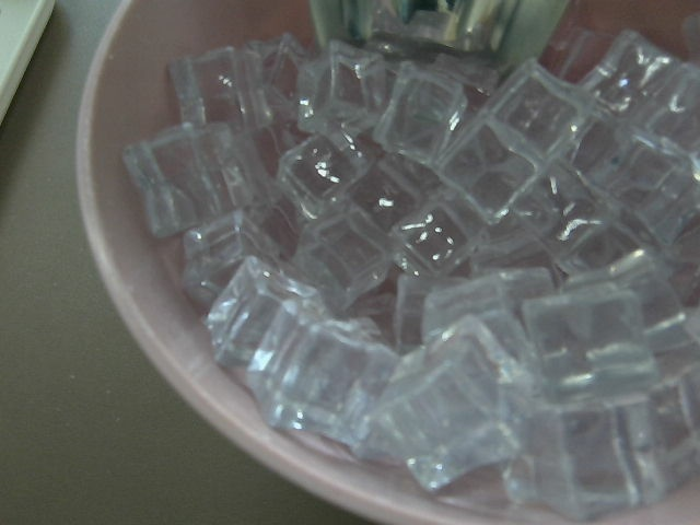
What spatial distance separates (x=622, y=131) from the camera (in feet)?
0.464

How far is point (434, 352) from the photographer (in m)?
0.095

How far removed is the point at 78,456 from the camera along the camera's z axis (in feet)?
0.602

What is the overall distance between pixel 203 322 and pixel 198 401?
2.8 centimetres

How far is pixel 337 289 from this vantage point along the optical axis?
5.68 inches

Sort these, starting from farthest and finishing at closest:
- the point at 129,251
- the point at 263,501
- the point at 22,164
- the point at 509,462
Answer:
the point at 22,164, the point at 263,501, the point at 129,251, the point at 509,462

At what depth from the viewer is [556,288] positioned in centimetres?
12.5

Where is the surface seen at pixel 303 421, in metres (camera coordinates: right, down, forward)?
(-0.009, 0.032, 0.103)

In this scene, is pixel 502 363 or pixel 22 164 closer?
pixel 502 363

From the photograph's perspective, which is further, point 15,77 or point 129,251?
point 15,77

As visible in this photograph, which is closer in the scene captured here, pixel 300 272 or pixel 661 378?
pixel 661 378

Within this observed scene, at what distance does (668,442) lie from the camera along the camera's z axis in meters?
0.095

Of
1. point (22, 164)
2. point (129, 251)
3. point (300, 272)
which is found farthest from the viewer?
point (22, 164)

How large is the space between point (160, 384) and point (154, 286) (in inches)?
3.53

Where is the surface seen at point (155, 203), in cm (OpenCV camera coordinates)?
(-5.0, -1.6, 13.1)

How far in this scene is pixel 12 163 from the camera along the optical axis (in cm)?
23.7

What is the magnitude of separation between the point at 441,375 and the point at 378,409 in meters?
0.019

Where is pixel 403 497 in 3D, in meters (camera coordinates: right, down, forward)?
(0.009, 0.039, 0.087)

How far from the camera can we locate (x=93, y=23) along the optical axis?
10.59 inches

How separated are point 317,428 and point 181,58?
114 mm

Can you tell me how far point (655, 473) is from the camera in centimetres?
9.3

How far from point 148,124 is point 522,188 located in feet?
0.351

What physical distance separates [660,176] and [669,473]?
7.9cm
